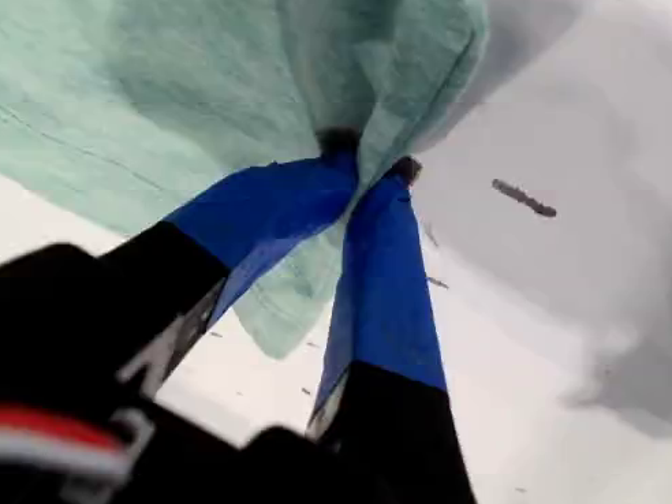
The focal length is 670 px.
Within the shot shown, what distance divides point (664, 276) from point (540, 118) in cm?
5.8

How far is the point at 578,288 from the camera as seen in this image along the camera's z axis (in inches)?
7.30

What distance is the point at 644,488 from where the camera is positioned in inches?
9.23

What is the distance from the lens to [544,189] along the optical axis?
0.166m

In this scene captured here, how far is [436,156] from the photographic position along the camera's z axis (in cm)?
17.0

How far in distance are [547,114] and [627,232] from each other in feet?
0.133

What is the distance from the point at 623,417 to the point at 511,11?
5.56 inches

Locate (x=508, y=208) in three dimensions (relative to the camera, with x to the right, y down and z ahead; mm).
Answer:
(45, -11, 173)

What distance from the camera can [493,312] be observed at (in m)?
0.202

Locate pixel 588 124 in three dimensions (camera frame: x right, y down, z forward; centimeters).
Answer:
(5.7, -2.9, 15.0)

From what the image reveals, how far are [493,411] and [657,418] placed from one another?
5.2 centimetres

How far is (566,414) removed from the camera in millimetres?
223

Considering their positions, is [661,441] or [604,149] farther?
[661,441]

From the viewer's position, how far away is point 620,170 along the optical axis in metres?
0.155

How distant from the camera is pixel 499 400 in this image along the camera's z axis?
230mm

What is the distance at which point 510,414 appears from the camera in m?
0.232

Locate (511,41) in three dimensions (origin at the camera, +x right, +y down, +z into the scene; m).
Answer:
(0.037, -0.045, 0.141)

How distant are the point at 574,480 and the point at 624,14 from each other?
0.177 meters

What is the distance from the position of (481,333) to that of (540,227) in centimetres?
4.9

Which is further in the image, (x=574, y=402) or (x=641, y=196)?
(x=574, y=402)
